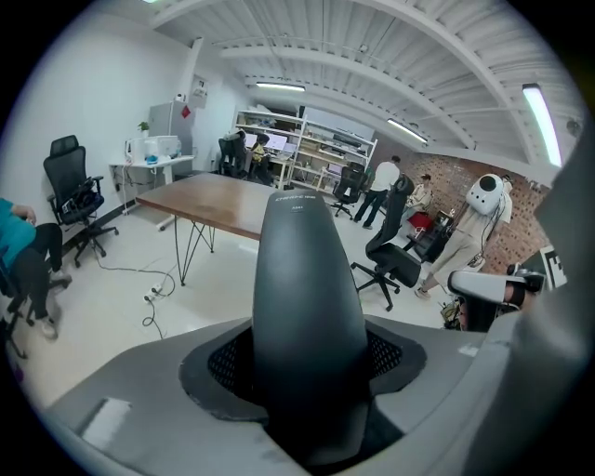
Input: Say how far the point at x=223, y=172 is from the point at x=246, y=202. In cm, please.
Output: Somewhere around 334.7 cm.
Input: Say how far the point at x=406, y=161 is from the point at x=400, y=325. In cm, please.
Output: Somewhere around 556.6 cm.
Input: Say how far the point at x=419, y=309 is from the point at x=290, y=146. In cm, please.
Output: Somewhere around 361.5 cm.
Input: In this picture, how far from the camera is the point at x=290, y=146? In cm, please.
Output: I'd estimate 277.5 cm.
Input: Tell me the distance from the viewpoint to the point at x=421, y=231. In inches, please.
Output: I'd estimate 93.6 in.
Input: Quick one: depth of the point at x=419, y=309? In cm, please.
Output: Around 119.8 cm.
